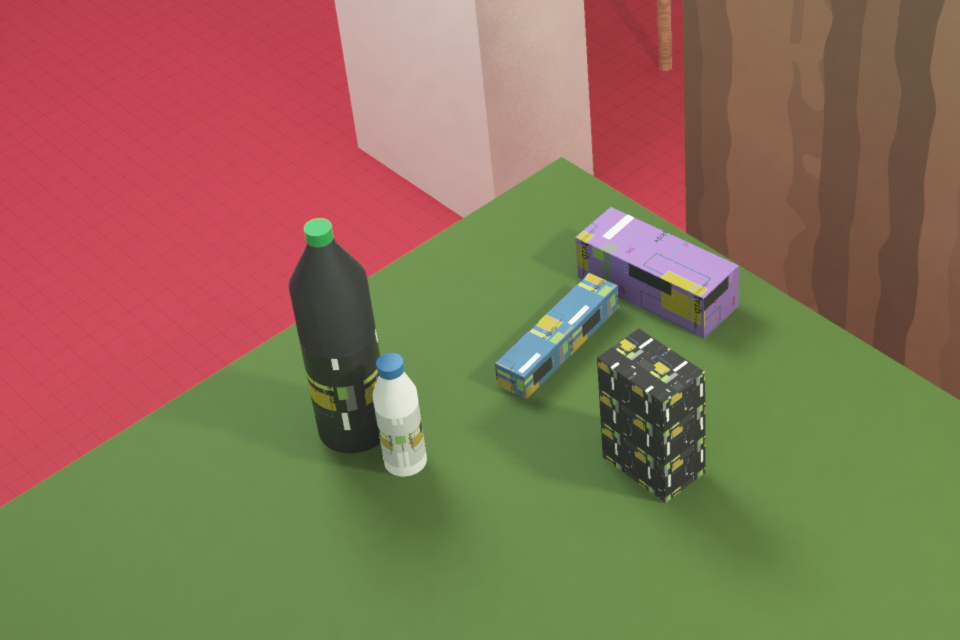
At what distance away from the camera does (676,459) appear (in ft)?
6.870

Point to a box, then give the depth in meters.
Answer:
(652, 414), 2.045 meters

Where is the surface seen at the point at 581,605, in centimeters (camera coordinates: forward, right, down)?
(202.9, 10.9, 30.7)

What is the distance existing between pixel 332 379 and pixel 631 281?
0.426 metres

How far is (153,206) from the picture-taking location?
3.837 metres

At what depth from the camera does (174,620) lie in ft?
6.762

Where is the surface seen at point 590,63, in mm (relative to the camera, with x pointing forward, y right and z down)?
(4073, 238, -553)

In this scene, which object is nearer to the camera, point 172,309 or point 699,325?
point 699,325

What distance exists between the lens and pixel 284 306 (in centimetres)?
357.8

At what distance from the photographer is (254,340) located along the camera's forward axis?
11.534 ft

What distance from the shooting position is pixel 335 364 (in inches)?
83.63

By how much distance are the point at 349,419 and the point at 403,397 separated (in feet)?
0.333

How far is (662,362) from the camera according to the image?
81.11 inches

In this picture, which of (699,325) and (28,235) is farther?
(28,235)

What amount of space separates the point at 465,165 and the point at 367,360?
1.508 m

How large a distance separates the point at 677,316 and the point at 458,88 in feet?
4.145

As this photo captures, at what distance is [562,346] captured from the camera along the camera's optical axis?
2287mm
